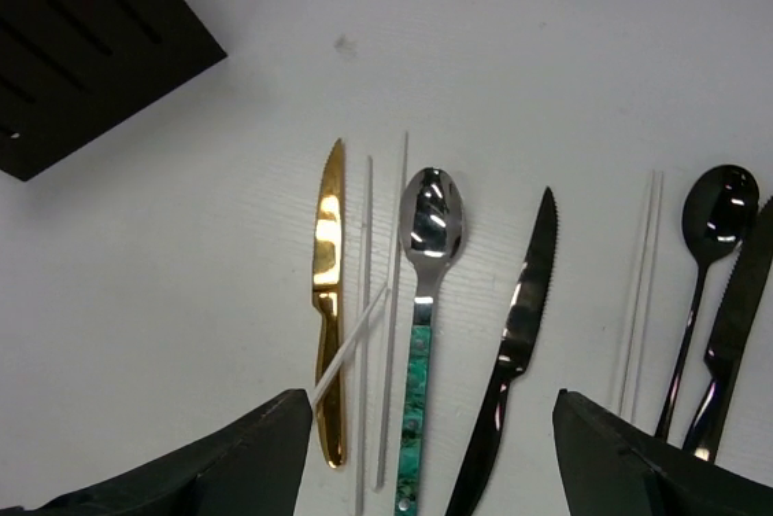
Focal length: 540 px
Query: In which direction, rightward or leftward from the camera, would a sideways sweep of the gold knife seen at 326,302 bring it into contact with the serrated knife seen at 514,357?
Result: rightward
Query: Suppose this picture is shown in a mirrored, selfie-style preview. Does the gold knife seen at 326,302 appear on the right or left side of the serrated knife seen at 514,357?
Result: right
